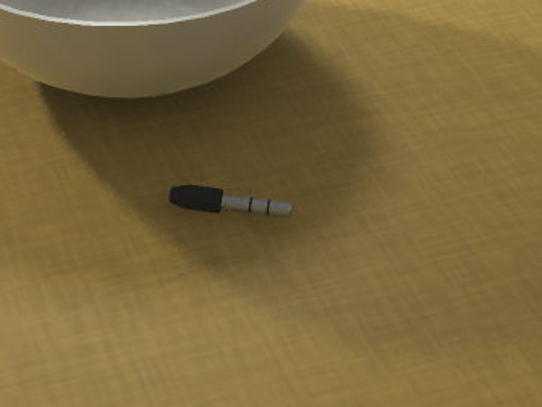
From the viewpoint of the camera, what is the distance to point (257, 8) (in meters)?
0.620

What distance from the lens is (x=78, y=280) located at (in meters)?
0.579

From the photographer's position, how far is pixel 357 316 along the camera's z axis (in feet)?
1.856

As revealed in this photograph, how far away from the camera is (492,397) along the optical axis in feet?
1.751

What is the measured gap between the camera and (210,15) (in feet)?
1.988

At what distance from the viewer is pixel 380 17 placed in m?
0.739

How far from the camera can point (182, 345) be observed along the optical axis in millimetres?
552

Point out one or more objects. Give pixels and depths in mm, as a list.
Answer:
- plug [222, 201]: 608 mm

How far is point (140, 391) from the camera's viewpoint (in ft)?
1.749
